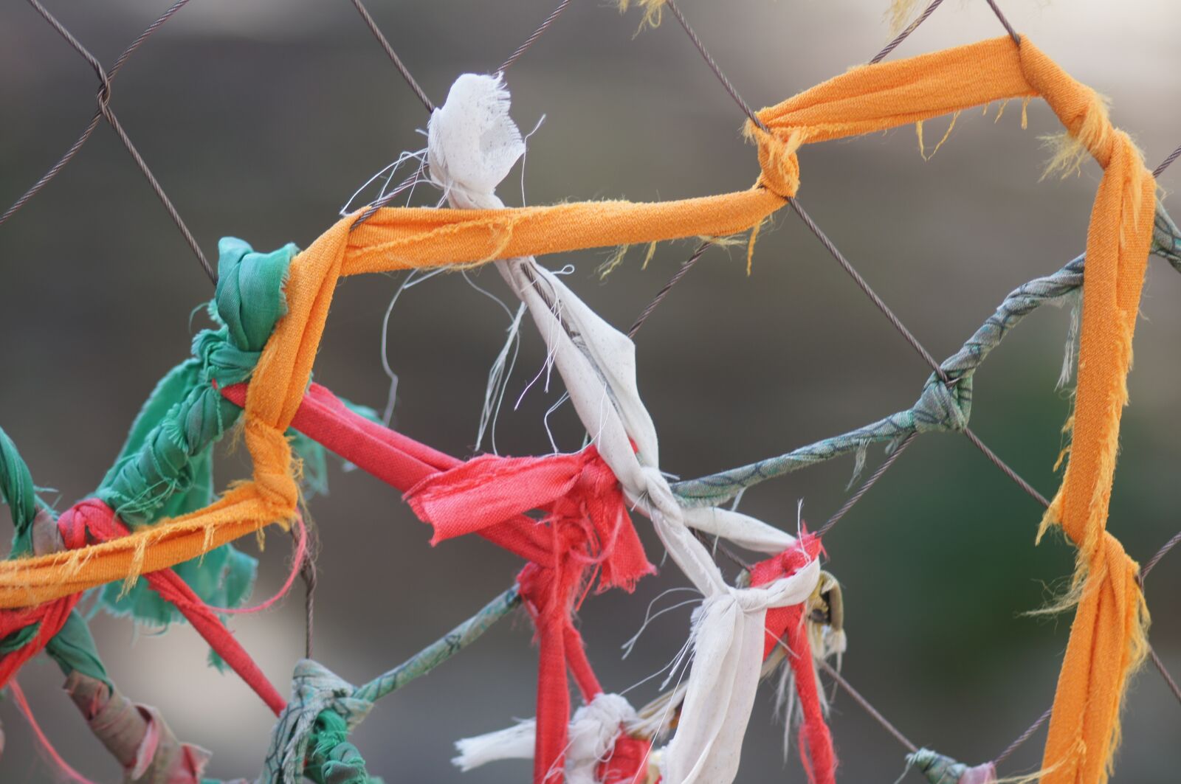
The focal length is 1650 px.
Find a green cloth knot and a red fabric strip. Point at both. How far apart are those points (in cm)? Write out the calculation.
Green cloth knot: at (198, 425), depth ≈ 47.0 cm
Red fabric strip: at (387, 457), depth ≈ 47.4 cm
Gap across the image ≈ 5.4 cm
Depth gap = 47.4 - 47.0 = 0.4 cm
Total distance = sqrt(gap across the image^2 + depth gap^2) = sqrt(5.4^2 + 0.4^2) = 5.4 cm
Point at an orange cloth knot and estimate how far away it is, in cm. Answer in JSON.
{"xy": [777, 158], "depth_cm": 46.3}
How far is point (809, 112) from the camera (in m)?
0.47
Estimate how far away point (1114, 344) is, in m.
0.46
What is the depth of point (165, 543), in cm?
46.5
